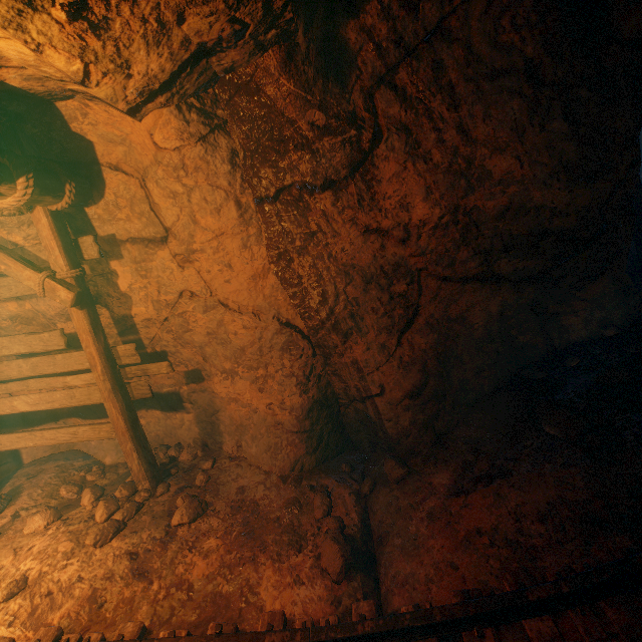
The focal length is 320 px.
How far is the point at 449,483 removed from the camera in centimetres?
328

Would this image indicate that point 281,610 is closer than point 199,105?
Yes

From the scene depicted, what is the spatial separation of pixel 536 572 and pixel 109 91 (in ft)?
15.8

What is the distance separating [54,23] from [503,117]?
11.5 ft

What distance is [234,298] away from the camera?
398 cm

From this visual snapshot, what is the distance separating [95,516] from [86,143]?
418 cm

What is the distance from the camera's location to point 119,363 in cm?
396

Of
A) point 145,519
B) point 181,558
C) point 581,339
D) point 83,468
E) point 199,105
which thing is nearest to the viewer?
point 199,105

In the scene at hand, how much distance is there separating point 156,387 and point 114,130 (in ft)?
10.9

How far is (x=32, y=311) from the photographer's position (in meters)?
4.16

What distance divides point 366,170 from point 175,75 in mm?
1822

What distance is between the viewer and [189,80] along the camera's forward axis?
270cm

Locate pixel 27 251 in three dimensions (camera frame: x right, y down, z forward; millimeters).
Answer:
(-3269, -777, 3576)

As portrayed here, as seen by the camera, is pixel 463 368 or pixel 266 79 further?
pixel 463 368

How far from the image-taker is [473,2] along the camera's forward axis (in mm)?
2730

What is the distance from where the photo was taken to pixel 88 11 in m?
1.76

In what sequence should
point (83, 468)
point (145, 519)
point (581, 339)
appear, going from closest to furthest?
1. point (145, 519)
2. point (581, 339)
3. point (83, 468)

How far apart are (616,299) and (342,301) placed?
3.36 metres

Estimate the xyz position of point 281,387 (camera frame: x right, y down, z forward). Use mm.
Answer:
(-507, 854, 4109)

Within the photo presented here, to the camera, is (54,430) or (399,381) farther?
(54,430)

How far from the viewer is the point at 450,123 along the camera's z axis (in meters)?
3.14

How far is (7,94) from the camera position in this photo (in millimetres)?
2721

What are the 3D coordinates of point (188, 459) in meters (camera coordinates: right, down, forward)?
(-1.99, 2.08, 4.82)
